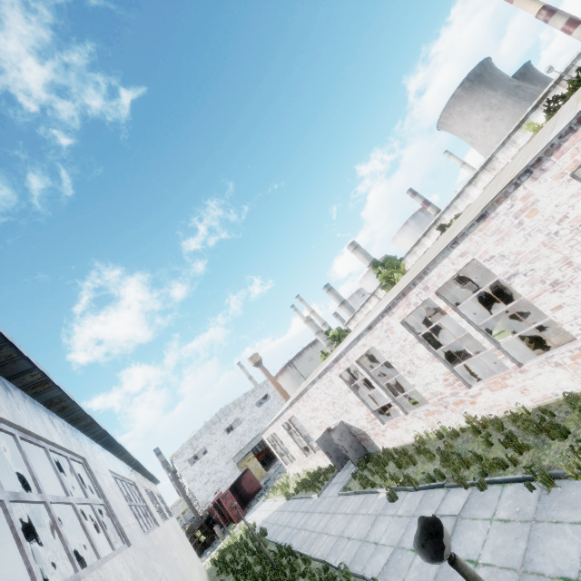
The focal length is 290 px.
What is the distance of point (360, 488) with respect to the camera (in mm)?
13453

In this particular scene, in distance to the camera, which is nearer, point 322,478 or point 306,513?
point 306,513

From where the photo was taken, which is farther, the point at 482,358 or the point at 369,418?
the point at 369,418

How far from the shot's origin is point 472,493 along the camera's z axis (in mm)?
7664

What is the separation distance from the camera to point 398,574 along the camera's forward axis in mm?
7363

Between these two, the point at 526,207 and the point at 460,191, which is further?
the point at 460,191

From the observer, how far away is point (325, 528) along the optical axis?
12.9 metres

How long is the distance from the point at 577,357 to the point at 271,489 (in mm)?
29861

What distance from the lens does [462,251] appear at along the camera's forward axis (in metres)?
8.23

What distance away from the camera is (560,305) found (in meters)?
7.15

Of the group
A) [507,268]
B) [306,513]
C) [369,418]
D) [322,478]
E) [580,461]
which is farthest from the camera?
[322,478]

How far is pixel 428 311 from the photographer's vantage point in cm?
1317

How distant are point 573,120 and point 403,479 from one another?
37.2 feet

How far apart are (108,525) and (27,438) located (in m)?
3.30

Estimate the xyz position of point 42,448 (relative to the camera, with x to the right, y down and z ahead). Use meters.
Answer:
(-4.01, 2.54, 4.69)

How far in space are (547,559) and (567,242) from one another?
618 cm

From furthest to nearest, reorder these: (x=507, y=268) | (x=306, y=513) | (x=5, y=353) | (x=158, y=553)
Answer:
1. (x=306, y=513)
2. (x=158, y=553)
3. (x=507, y=268)
4. (x=5, y=353)

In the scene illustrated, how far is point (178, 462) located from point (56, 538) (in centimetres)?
4642

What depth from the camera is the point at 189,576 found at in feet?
38.7

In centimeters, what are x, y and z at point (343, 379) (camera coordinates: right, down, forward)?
(279, 470, 1527)

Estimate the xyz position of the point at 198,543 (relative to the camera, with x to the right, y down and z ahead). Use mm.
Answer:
(-10091, 27687, 31812)

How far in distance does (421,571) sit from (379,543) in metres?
2.50

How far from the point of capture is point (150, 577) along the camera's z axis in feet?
19.3
